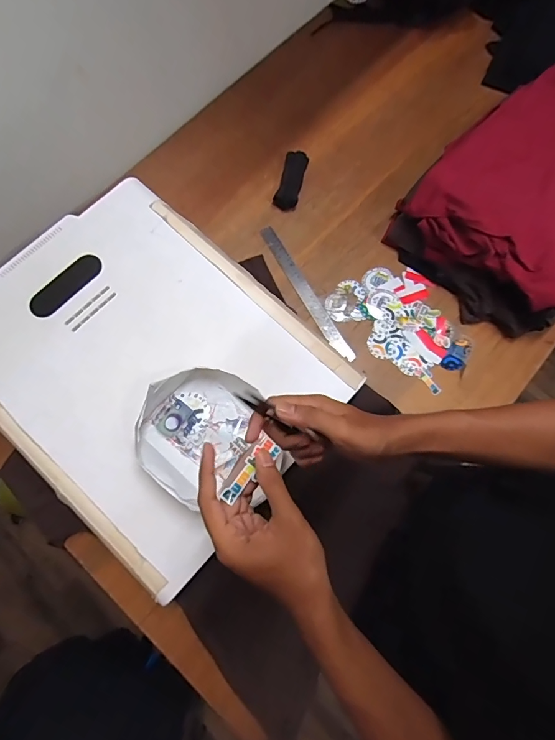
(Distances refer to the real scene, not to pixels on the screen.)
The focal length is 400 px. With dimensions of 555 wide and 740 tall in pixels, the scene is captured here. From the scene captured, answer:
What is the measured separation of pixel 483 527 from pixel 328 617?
0.588 feet

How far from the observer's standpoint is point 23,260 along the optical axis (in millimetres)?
616

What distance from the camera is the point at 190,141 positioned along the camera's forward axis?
87.3 centimetres

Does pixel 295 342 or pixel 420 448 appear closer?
pixel 420 448

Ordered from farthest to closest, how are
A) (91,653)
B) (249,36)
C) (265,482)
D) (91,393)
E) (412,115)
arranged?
(249,36) → (91,653) → (412,115) → (91,393) → (265,482)

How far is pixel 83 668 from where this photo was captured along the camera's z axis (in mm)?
1065

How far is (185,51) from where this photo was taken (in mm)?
1313

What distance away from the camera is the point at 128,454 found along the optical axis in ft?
1.782

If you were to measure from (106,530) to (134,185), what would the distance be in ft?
1.718

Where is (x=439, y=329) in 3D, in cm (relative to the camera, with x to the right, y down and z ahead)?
(30.8, -7.7, 76.8)

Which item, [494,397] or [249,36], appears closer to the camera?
[494,397]

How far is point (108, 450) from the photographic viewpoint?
1.781ft

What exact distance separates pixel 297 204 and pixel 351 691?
0.798m

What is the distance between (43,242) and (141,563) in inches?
19.52

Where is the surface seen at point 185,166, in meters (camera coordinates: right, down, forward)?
(-0.203, -0.447, 0.887)

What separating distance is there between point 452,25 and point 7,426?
1312 mm

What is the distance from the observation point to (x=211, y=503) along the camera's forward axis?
340 mm

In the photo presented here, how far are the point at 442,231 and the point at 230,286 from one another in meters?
0.401

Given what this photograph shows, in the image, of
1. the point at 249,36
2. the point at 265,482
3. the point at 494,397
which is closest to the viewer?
the point at 265,482

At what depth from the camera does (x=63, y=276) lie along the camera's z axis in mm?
606

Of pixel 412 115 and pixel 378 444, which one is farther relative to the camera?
pixel 412 115

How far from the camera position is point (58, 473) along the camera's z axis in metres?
0.536

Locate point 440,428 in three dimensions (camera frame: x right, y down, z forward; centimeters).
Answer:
(15.8, 5.7, 39.4)
